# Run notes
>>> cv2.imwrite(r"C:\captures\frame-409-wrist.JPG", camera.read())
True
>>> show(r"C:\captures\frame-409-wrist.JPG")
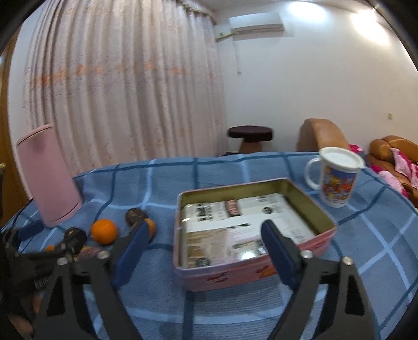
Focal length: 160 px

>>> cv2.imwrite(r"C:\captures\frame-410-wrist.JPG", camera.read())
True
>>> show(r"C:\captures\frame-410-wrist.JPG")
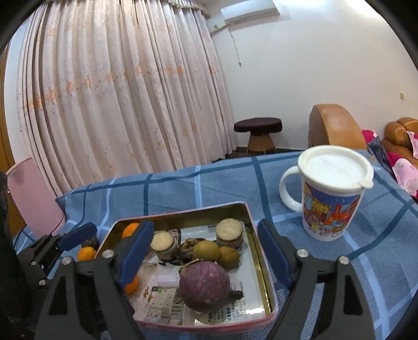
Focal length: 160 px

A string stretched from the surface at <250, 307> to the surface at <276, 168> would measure 210 millimeters.
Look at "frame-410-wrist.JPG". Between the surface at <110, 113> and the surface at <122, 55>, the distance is 563 millimeters.
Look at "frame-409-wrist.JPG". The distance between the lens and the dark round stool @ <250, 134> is 1876 millimeters.
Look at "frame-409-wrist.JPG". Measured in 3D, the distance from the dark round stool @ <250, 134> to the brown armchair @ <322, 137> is 1023 millimeters.
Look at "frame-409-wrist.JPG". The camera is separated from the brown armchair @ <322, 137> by 934 millimeters.
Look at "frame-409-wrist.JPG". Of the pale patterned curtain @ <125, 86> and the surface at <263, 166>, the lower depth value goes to the surface at <263, 166>.
